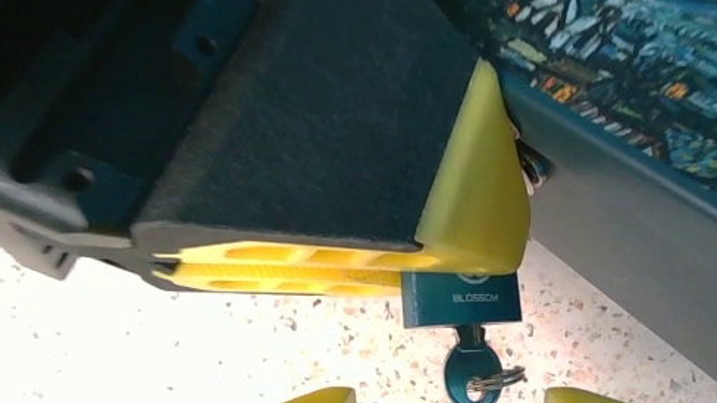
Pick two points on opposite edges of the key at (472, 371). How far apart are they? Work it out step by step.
True span ≈ 1.4 cm
Edge pixels: (451, 350), (498, 396)
Span in the image = sqrt((498 - 451)^2 + (396 - 350)^2) = 66 px
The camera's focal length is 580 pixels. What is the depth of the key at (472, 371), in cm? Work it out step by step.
Depth = focal length * true span / span in the image = 580 * 1.4 / 66 = 12.3 cm
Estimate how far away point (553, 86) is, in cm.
10.0
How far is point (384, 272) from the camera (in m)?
0.112
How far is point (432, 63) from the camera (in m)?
0.092
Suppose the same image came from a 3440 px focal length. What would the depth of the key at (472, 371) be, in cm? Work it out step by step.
Depth = focal length * true span / span in the image = 3440 * 1.4 / 66 = 73.0 cm
